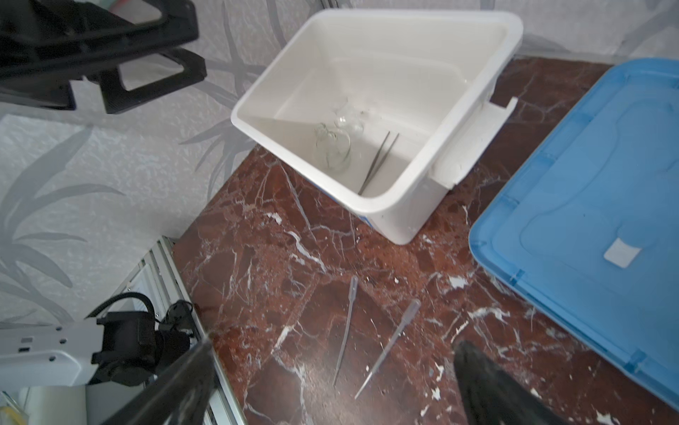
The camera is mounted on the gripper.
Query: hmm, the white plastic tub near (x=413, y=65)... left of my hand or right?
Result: right
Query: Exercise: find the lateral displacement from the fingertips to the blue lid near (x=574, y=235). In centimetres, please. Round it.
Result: right 28 centimetres
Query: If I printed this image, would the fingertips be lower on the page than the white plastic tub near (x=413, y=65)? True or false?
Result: true
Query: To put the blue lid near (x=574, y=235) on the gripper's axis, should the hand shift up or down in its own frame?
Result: down
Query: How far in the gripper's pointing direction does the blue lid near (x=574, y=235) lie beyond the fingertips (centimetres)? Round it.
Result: 17 centimetres
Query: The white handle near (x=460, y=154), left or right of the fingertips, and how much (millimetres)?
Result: right 123 millimetres
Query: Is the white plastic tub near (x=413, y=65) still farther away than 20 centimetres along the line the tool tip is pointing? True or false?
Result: true
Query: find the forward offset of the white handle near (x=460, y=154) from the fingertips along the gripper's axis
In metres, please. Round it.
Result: 0.16 metres
